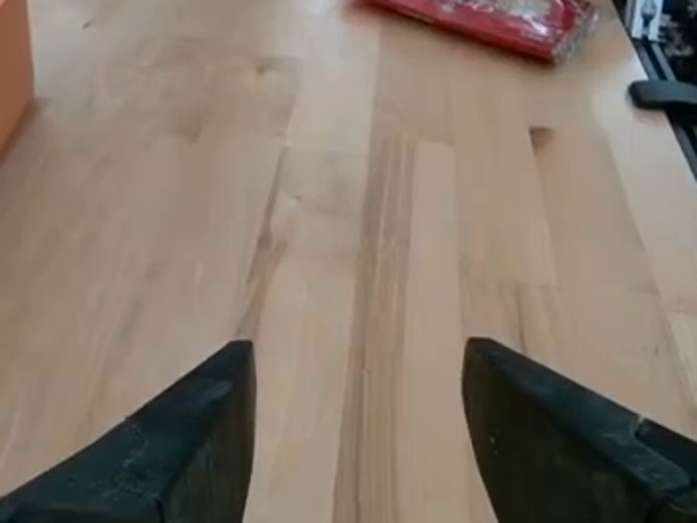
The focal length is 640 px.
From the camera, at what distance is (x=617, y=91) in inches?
16.98

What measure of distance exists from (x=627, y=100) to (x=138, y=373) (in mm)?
353

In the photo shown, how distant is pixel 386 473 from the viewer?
0.737 ft

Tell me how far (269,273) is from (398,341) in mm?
65

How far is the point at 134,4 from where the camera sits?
44.6 cm

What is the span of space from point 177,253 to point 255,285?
0.040 meters

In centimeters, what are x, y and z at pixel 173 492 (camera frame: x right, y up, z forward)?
(-1.7, -2.2, 5.9)

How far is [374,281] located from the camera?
0.287 metres

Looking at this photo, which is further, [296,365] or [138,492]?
[296,365]

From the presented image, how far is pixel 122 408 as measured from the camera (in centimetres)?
22.8

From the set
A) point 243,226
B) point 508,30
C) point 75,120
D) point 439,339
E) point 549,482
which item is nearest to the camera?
point 549,482

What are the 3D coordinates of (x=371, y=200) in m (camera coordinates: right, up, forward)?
(0.011, 0.031, 0.326)

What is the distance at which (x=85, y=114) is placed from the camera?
0.350m

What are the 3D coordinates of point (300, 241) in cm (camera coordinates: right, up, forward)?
(-2.3, 0.9, 29.9)

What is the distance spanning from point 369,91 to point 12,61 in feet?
0.668

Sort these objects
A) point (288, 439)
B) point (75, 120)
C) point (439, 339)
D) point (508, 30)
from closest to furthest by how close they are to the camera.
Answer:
point (288, 439), point (439, 339), point (75, 120), point (508, 30)

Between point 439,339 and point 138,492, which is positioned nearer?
point 138,492

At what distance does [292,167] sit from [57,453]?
0.185 metres

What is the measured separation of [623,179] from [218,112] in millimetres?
232

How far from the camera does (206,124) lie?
356 millimetres

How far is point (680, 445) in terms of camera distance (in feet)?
0.231

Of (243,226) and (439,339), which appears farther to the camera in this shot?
(243,226)

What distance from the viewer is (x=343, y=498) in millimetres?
216
